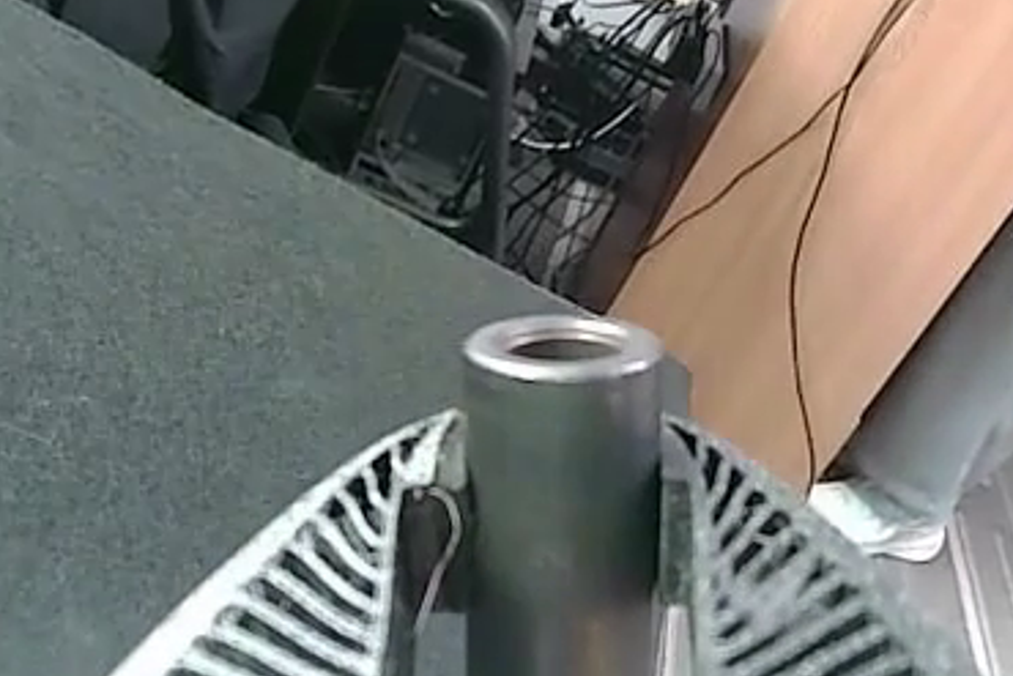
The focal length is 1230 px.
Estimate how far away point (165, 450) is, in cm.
28.8
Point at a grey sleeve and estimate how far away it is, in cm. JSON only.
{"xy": [562, 551], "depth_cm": 12.4}
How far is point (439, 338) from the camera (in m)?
0.371
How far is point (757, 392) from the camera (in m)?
1.674
